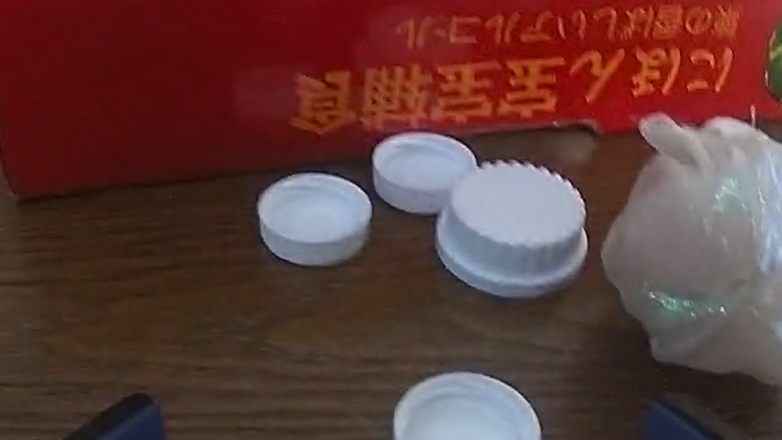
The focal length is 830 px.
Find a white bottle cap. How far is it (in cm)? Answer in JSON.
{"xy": [513, 218], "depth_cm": 21.3}
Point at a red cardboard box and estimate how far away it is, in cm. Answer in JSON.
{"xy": [230, 63], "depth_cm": 22.1}
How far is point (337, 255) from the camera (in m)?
0.217
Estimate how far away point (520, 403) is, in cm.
17.5
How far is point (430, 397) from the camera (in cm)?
17.5
